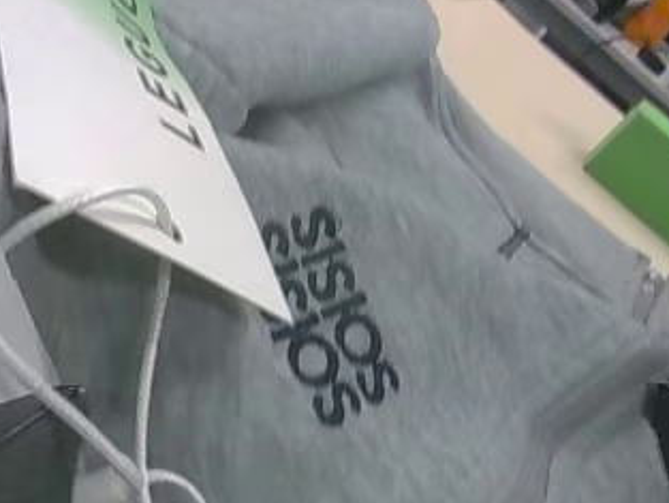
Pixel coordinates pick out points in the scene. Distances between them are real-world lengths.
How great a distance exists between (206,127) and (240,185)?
12mm

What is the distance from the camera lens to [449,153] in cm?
35.3

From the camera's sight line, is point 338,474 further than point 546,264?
No

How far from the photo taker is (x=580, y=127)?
0.569 meters

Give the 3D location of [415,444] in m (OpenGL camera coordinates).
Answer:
(0.016, -0.037, -0.161)

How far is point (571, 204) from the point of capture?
44.0 centimetres

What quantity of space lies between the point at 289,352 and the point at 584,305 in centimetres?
12.4

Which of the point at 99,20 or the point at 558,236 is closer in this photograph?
the point at 99,20

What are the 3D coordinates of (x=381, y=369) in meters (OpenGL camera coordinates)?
(0.009, -0.023, -0.165)

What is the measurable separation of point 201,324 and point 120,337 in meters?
0.017

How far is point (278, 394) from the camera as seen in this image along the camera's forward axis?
0.466 ft

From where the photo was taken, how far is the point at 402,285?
18.1 cm

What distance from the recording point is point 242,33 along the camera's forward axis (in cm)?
21.9

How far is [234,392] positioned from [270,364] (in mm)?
10

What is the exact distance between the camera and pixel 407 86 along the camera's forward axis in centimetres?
33.8

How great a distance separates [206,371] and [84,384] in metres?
0.024

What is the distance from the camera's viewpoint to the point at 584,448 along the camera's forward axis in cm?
21.5

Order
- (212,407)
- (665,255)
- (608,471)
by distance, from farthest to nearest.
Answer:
(665,255) → (608,471) → (212,407)

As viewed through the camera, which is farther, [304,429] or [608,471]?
[608,471]

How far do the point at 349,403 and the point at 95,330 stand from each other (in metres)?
0.055

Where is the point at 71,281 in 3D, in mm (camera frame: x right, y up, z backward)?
(-35, -4, -111)

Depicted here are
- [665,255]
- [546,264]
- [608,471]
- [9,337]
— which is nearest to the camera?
[9,337]

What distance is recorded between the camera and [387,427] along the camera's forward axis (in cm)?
15.8
